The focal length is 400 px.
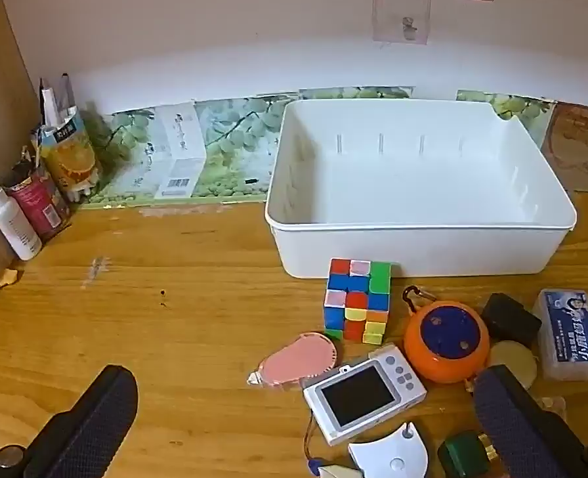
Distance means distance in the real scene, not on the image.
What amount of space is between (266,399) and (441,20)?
0.47 m

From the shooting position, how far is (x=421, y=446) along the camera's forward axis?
0.27 metres

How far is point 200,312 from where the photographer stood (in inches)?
15.80

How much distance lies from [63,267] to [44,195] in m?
0.11

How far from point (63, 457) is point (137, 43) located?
21.11 inches

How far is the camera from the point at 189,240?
1.568ft

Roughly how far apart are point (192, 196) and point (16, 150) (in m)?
0.29

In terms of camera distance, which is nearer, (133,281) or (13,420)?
(13,420)

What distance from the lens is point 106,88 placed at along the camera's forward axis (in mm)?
521

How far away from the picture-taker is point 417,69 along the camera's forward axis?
0.47 m

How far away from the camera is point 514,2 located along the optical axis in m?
0.38

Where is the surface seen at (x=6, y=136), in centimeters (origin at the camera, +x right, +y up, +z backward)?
(-41.4, 15.2, -46.2)

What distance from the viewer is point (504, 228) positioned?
1.091 ft

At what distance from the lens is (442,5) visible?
0.41m

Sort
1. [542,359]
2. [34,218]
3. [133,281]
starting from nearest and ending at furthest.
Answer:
1. [542,359]
2. [133,281]
3. [34,218]

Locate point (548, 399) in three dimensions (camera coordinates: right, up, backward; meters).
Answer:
(0.211, -0.131, -0.267)

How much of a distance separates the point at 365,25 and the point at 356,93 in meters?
0.10

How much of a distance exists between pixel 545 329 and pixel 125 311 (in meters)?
0.43

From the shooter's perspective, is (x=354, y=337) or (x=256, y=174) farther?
(x=256, y=174)

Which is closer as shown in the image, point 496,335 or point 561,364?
point 561,364

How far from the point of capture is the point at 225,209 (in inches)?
20.08

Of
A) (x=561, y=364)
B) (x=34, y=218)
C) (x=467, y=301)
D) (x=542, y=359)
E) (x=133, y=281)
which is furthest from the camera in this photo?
(x=34, y=218)

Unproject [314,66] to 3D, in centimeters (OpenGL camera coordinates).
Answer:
(2.6, 22.2, -48.6)
